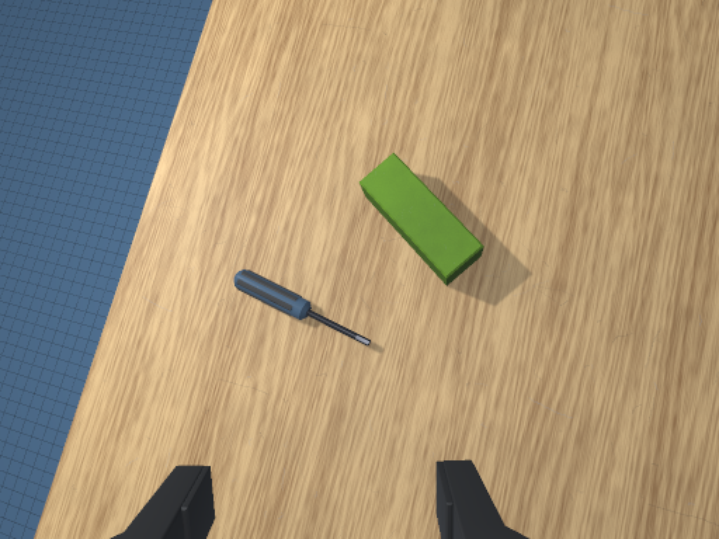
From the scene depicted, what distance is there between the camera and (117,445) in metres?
0.372

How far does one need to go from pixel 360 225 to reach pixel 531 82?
0.164 meters

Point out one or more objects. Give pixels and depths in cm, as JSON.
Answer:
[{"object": "block", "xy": [421, 219], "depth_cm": 33.2}, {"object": "screwdriver", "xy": [285, 301], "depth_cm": 35.5}]

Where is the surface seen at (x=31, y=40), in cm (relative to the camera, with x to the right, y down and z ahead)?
(-89.5, -62.7, 137.9)

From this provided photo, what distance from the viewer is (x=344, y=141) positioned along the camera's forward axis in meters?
0.388

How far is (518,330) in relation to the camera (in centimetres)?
34.0

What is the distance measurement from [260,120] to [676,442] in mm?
368

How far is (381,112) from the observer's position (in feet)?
1.272

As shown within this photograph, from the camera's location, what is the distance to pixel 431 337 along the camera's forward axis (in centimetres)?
34.9

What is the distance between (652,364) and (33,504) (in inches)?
51.03

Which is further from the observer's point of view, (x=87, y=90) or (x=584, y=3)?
(x=87, y=90)

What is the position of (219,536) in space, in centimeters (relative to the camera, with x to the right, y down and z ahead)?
(-9.6, 18.4, 34.7)

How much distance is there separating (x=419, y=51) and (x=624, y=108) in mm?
155

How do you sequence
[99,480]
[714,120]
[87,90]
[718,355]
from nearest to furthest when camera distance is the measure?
[718,355] → [714,120] → [99,480] → [87,90]

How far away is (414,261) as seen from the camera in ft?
1.184

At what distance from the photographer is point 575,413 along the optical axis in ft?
1.064

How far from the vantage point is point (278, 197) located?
389 mm

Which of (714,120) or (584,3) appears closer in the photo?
(714,120)
